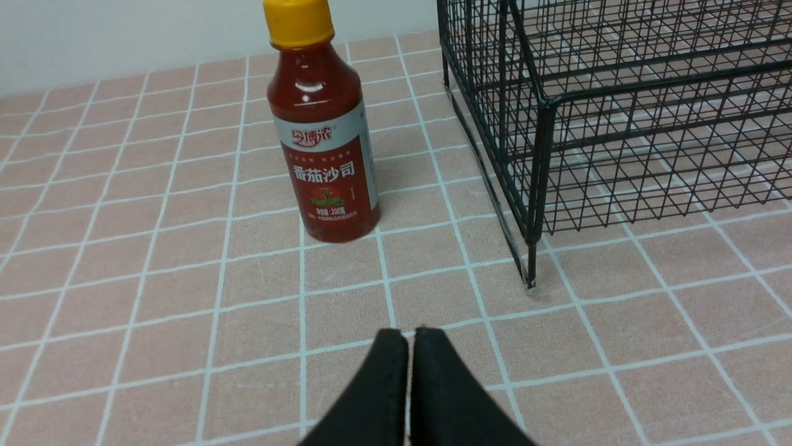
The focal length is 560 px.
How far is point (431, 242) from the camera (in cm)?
33.2
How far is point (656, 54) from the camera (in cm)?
46.8
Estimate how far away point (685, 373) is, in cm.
25.4
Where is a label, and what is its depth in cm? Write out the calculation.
Pixel: (325, 146)
Endpoints: (289, 172), (373, 157)
Size in pixels = sqrt((373 - 289)^2 + (172 - 157)^2) = 85 px
Actual size ≈ 4.7 cm
Distance = focal length * actual size / size in pixels = 560 * 4.7 / 85 = 31.0 cm
